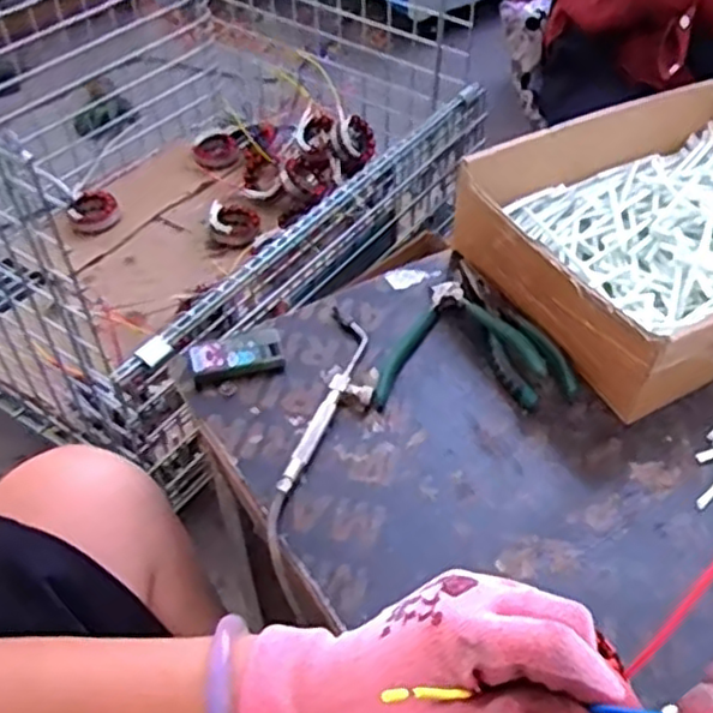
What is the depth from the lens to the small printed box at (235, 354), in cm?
60.1
